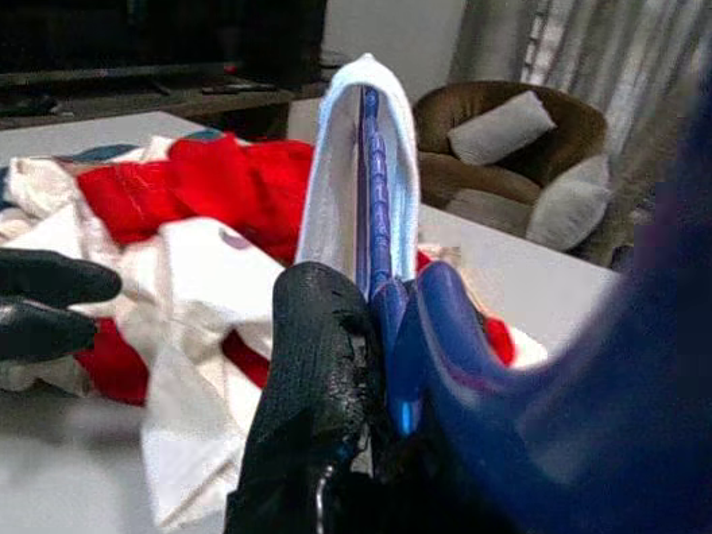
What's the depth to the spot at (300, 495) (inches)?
The camera is 2.6 in from the spot at (300, 495).
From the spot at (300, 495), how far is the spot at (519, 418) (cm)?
Around 2.8 cm, point to point.
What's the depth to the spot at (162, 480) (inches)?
12.3 in from the camera.
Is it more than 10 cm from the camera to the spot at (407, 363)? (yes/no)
No.
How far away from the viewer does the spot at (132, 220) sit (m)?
It's 0.405 m away.
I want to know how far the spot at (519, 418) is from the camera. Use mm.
The camera is 66 mm from the spot at (519, 418).
